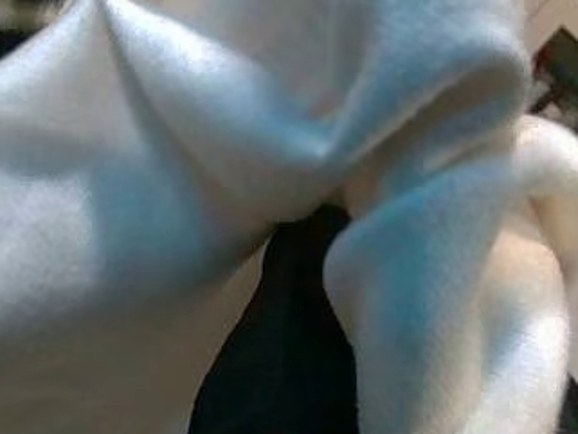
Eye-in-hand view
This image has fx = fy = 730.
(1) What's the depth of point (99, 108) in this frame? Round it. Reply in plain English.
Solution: 8 centimetres, roughly.
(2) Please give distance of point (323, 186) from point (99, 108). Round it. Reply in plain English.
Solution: Approximately 3 centimetres.
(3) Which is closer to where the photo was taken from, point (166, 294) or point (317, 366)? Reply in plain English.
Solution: Point (317, 366), by the look of it.
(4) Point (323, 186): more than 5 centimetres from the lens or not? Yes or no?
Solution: Yes
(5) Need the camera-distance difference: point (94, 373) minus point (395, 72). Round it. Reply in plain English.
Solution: Estimated 4 centimetres.
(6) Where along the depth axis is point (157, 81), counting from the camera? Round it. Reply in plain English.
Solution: It's 7 centimetres away.
